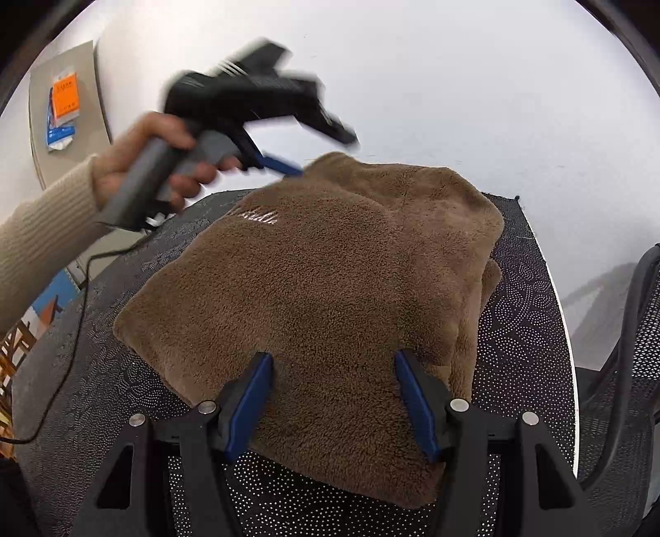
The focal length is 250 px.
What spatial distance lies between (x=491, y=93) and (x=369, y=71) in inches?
7.95

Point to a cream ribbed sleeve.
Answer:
(41, 247)

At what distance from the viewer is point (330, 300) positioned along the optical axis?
0.12 metres

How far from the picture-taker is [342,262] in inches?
5.13

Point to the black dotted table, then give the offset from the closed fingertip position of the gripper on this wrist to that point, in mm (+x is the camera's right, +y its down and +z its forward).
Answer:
(524, 330), offset (142, 0, 21)

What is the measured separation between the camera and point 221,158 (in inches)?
4.84

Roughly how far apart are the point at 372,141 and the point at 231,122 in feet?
1.12

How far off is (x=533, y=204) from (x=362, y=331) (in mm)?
436

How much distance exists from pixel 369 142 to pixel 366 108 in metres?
0.06

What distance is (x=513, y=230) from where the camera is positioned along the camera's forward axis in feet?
0.86

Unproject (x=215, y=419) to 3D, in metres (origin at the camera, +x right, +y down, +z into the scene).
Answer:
(-0.035, 0.040, 0.060)

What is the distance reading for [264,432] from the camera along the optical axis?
89mm

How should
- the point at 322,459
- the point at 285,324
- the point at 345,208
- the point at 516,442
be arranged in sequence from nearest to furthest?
the point at 516,442
the point at 322,459
the point at 285,324
the point at 345,208

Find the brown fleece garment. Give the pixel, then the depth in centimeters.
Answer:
(330, 289), 12.1 centimeters

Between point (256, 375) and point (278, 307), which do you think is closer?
point (256, 375)

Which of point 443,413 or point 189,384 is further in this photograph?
point 189,384

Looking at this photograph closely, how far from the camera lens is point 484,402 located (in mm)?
120

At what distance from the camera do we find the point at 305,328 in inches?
4.39

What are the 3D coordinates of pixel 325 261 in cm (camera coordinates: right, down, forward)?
(-0.5, -1.0, 13.1)

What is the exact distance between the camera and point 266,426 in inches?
3.55
